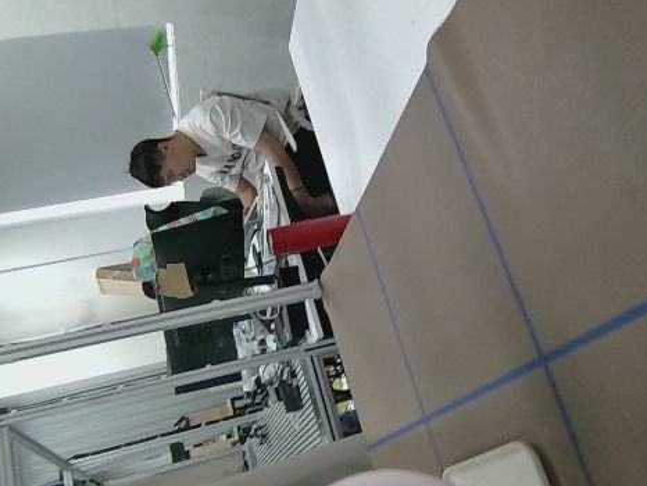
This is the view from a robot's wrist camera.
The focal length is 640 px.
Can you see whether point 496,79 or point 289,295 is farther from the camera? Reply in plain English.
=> Of point 496,79 and point 289,295, the one farther from the camera is point 289,295.
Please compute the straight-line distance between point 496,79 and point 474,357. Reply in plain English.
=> The actual distance between point 496,79 and point 474,357 is close to 370 mm.
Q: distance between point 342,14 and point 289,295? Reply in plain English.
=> Taking depth into account, point 342,14 and point 289,295 are 638 mm apart.
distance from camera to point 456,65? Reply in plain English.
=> Point 456,65 is at a depth of 770 mm.
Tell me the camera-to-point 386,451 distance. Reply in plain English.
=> Point 386,451 lies at roughly 1303 mm from the camera.
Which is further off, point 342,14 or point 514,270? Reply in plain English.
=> Comparing how far point 342,14 and point 514,270 are from the camera, the farther is point 342,14.
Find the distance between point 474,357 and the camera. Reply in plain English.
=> The depth of point 474,357 is 860 mm.
